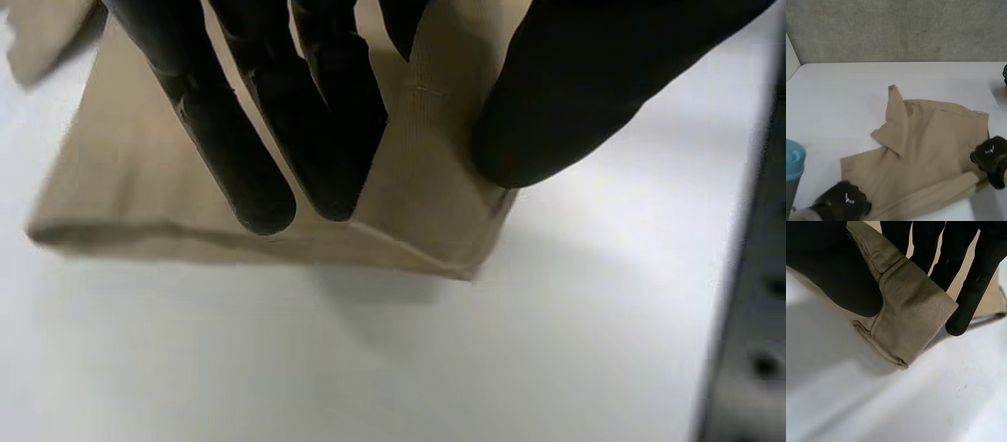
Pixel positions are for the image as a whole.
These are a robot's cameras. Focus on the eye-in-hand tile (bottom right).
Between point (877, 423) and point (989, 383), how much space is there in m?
0.201

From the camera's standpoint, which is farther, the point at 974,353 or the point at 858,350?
the point at 974,353

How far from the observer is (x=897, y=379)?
8.29 inches

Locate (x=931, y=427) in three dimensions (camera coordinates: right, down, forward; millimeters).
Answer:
(42, 114, 216)

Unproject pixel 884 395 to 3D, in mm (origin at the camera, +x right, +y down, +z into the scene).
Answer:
(-13, 70, 197)

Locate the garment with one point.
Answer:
[911,308]

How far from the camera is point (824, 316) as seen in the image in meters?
0.188

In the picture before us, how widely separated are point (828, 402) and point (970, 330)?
0.241 meters

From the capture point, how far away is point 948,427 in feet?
0.750

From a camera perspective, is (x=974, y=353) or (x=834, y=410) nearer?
(x=834, y=410)

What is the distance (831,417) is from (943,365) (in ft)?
0.505

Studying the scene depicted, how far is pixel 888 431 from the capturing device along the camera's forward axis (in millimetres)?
189

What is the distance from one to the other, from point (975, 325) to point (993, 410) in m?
0.139

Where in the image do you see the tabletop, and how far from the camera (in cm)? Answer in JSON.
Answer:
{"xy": [847, 404], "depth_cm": 17.6}

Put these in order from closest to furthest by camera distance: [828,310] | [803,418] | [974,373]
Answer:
[803,418], [828,310], [974,373]

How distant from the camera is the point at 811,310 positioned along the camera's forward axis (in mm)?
183

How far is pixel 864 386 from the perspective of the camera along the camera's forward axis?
18.9cm

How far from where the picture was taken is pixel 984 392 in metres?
0.280

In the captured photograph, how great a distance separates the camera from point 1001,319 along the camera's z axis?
0.364 meters
